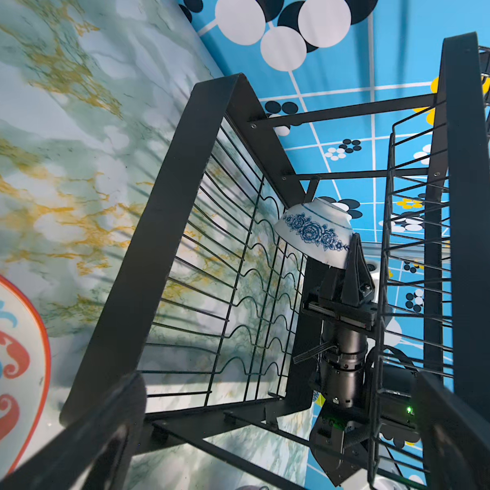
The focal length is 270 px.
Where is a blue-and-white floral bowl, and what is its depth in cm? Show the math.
Pixel: (313, 227)
Endpoints: (285, 212), (349, 245)
Apparent size = sqrt((349 - 285)^2 + (245 - 212)^2) = 72 px
Real size: about 8.9 cm
Depth = focal length * real size / apparent size = 270 * 8.9 / 72 = 33.4 cm
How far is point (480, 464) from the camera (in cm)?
6.5
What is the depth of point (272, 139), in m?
0.336
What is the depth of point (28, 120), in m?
0.169
